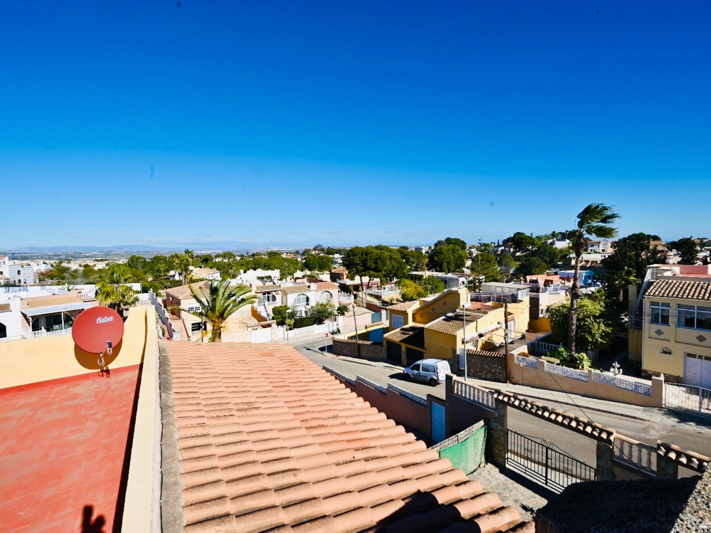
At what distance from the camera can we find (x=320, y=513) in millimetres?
3705

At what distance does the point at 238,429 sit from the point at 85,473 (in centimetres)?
185

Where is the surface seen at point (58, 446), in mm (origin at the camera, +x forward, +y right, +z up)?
(5289, -4267, -2592)

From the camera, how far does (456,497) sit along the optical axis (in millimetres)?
4438

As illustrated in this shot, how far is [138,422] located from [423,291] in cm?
5059

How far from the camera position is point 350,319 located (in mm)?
40583

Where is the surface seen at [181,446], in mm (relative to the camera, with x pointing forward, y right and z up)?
(4627, -2188, -2263)

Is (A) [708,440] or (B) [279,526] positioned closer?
(B) [279,526]

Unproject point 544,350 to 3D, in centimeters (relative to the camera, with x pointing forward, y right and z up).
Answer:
(2517, 1282, -576)

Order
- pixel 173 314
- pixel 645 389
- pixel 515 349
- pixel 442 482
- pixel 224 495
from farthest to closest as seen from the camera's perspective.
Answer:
pixel 173 314 → pixel 515 349 → pixel 645 389 → pixel 442 482 → pixel 224 495

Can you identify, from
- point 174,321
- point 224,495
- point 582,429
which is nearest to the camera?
point 224,495

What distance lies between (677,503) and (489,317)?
927 inches

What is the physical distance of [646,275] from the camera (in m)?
22.9

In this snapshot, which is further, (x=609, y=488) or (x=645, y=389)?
(x=645, y=389)

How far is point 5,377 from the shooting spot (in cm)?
735

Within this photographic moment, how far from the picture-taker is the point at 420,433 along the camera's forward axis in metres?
14.1

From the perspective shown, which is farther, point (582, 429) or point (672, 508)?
point (582, 429)

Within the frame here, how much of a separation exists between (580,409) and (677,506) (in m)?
16.5

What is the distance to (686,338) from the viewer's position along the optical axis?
1813cm

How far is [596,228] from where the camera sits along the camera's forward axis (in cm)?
2050

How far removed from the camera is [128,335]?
9.20 meters

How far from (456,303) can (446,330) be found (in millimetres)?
4204

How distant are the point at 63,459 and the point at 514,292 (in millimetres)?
30959
